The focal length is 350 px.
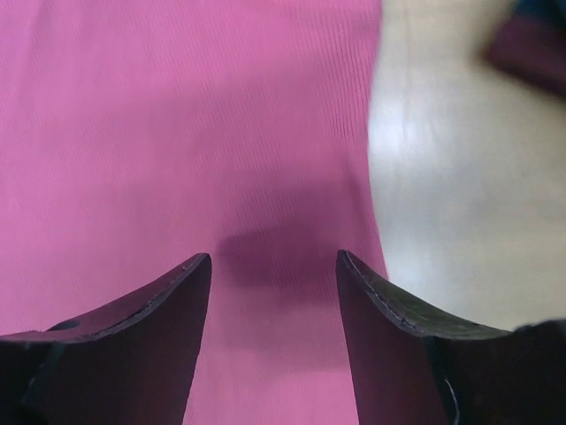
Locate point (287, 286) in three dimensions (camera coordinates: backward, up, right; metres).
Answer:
(-0.170, -0.035, 0.002)

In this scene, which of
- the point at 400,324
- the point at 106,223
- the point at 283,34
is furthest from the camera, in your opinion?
the point at 106,223

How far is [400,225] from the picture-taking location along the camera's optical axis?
0.530ft

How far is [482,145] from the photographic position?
0.501 feet

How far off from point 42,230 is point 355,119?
0.157 m

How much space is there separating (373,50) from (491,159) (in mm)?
71

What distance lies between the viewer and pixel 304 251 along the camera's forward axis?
0.166m

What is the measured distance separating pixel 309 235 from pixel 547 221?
11.0 centimetres

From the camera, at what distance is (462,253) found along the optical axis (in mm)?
164

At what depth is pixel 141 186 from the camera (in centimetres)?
16.2

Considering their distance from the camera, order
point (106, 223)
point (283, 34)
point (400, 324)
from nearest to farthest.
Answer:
point (400, 324) < point (283, 34) < point (106, 223)

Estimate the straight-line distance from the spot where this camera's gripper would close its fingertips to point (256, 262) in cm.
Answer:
2.1

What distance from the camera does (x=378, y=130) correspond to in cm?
15.3

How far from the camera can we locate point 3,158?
0.527 ft

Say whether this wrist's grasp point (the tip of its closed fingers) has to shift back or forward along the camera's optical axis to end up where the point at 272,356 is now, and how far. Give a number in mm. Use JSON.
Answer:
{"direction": "forward", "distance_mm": 29}

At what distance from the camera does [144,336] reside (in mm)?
80

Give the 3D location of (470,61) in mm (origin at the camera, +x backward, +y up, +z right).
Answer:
(-146, 64, 78)

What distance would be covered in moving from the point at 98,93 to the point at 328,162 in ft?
0.349

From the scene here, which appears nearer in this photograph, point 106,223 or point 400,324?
point 400,324

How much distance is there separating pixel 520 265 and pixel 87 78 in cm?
21.5

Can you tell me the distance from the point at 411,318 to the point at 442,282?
0.335 ft

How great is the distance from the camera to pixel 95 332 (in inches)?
2.64

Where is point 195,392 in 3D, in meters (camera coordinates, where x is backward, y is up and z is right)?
(-0.185, -0.095, -0.048)

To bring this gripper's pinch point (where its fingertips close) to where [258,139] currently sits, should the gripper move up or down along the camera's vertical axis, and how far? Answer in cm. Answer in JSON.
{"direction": "up", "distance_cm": 5.3}

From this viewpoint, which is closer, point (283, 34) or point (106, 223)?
point (283, 34)

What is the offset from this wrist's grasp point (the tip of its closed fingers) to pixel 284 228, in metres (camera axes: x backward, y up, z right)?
(-0.015, 0.013, 0.005)
